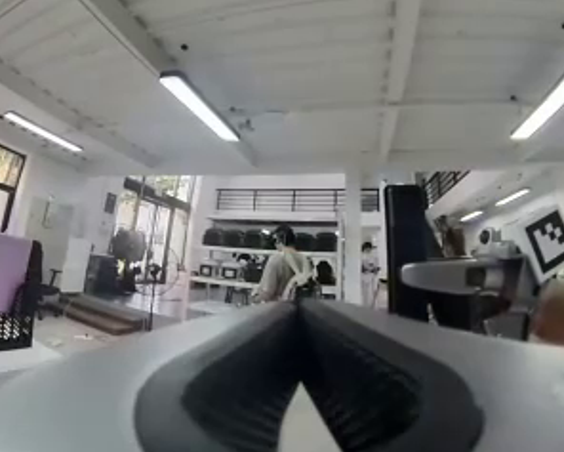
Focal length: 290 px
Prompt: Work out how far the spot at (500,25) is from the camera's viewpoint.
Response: 1.41 m

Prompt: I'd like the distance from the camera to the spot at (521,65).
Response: 1.75 m

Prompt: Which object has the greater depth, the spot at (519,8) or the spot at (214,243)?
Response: The spot at (214,243)

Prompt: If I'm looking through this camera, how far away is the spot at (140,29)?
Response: 1.71 m

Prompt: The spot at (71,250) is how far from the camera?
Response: 4.72 m

